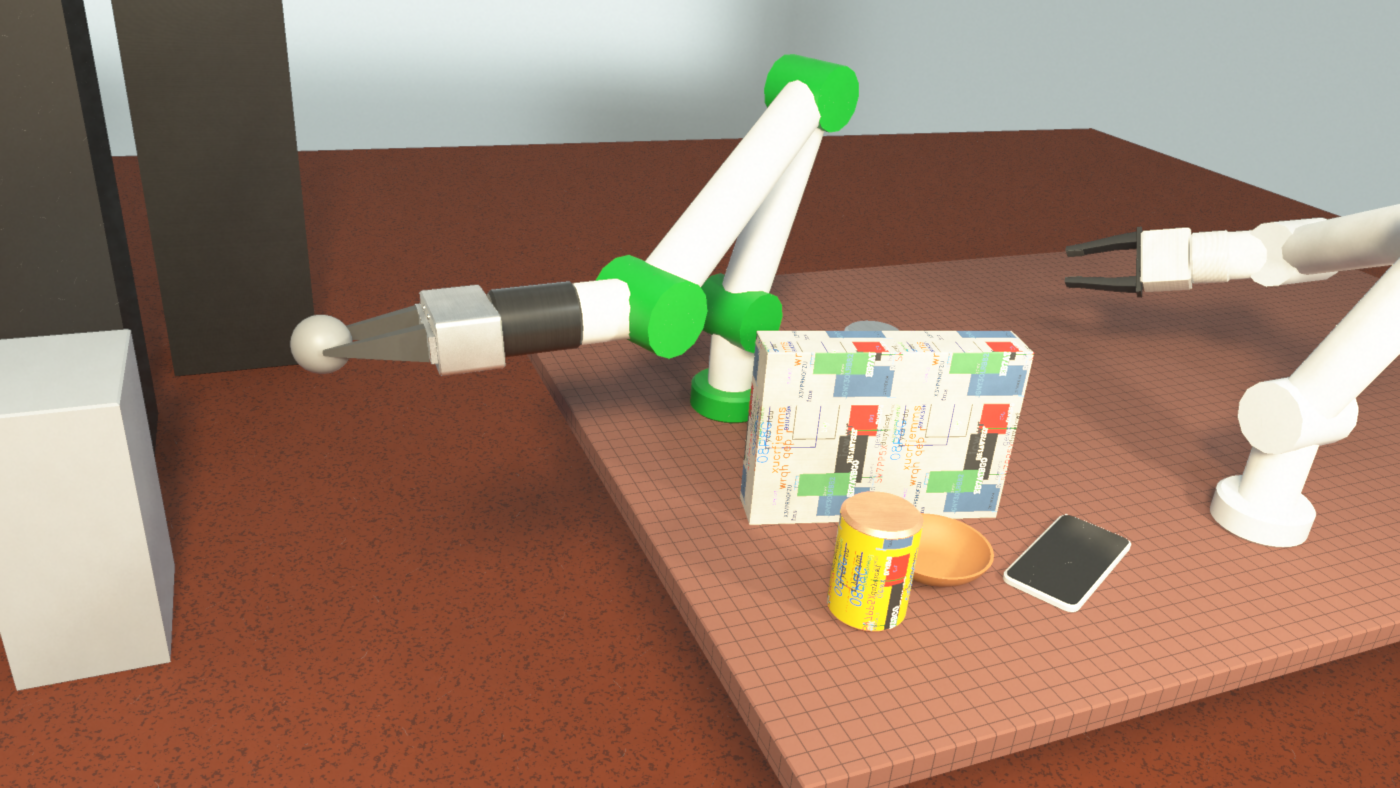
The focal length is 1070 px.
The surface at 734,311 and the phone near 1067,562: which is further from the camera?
the surface at 734,311
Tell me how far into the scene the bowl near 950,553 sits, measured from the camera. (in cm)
roughly 108.9 cm
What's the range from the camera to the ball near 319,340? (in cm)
roughly 89.1 cm
